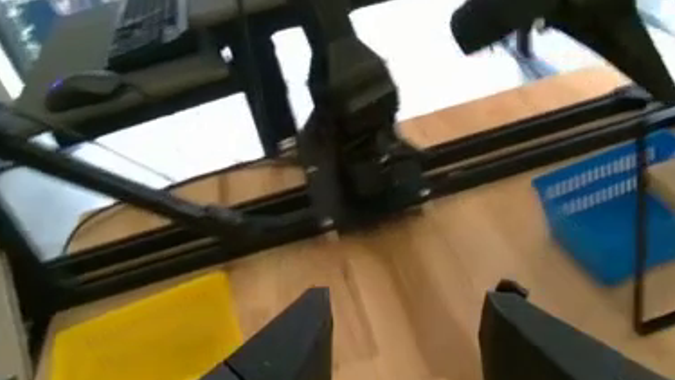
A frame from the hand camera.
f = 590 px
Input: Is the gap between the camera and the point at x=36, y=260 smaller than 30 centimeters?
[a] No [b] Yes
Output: [a]
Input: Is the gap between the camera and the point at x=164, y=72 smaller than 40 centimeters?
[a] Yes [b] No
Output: [b]
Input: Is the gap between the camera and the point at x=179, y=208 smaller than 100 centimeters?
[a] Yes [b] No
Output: [a]
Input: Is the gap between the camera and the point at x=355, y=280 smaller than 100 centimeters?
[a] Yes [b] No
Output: [a]
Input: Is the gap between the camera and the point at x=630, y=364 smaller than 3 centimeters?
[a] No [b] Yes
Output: [a]
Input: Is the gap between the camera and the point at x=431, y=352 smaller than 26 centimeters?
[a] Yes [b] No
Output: [b]
